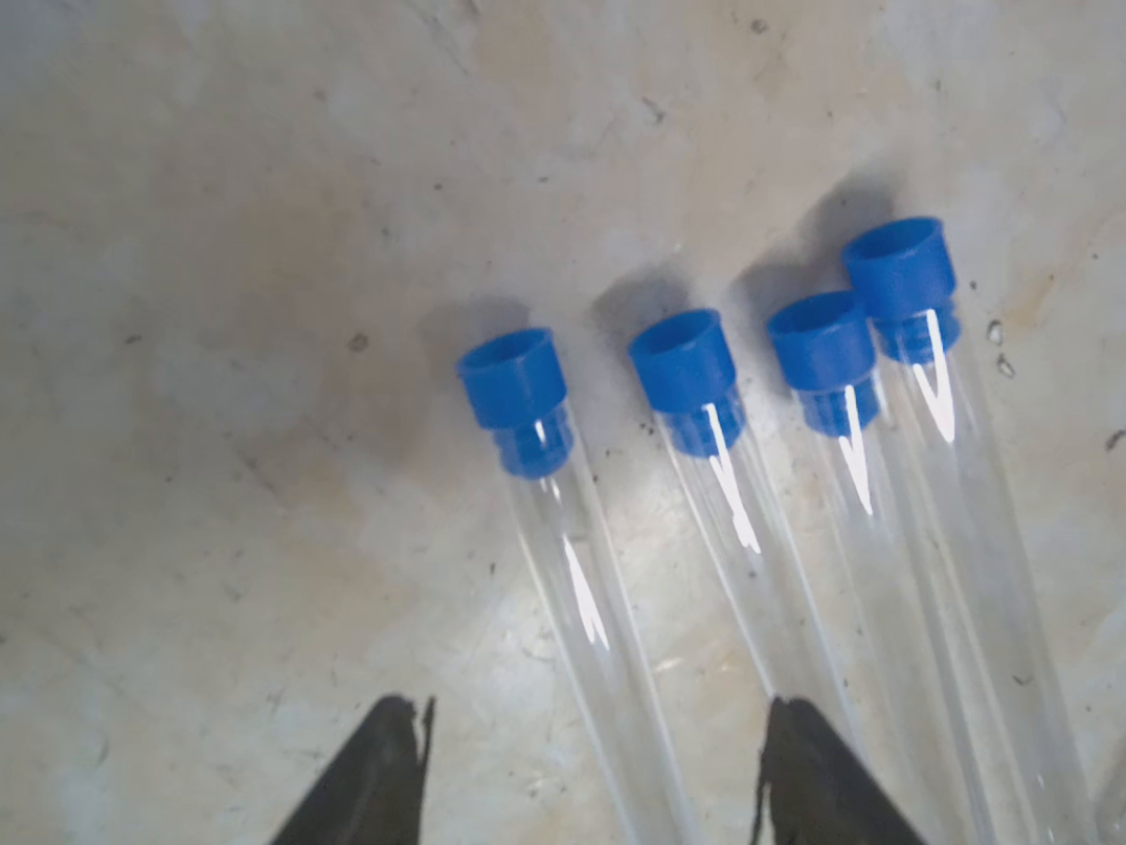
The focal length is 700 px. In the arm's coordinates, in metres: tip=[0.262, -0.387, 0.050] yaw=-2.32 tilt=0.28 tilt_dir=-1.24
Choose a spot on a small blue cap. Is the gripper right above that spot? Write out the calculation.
Small blue cap: pixel (902, 274)
Where the gripper would land: (550, 582)
Error right in the picture ~ 0.054 m
Error up in the picture ~ 0.053 m
Picture right, in the arm's axes = (cos(yaw), sin(yaw)) = (cos(-2.32), sin(-2.32)) = (-0.681, -0.732)
Picture up, in the arm's axes = (-sin(yaw), cos(yaw)) = (0.732, -0.681)
Move = error right * picture right + error up * picture up = 0.054 * (-0.681, -0.732) + 0.053 * (0.732, -0.681) = (0.002, -0.076) m
Goal = tip + move = (0.262, -0.387) + (0.002, -0.076) = (0.264, -0.463) m
Length of the move = sqrt(0.002**2 + (-0.076)**2) = 0.076 m
Lined up (within 0.02 m)? 0.076 >= 0.02, so no
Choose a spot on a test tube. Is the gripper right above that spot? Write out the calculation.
Test tube: pixel (512, 371)
Where the gripper would land: (550, 582)
Error right in the picture ~ -0.006 m
Error up in the picture ~ 0.040 m
Picture right, in the arm's axes = (cos(yaw), sin(yaw)) = (cos(-2.32), sin(-2.32)) = (-0.681, -0.732)
Picture up, in the arm's axes = (-sin(yaw), cos(yaw)) = (0.732, -0.681)
Move = error right * picture right + error up * picture up = -0.006 * (-0.681, -0.732) + 0.040 * (0.732, -0.681) = (0.033, -0.023) m
Goal = tip + move = (0.262, -0.387) + (0.033, -0.023) = (0.295, -0.410) m
Length of the move = sqrt(0.033**2 + (-0.023)**2) = 0.040 m
Lined up (within 0.02 m)? 0.040 >= 0.02, so no
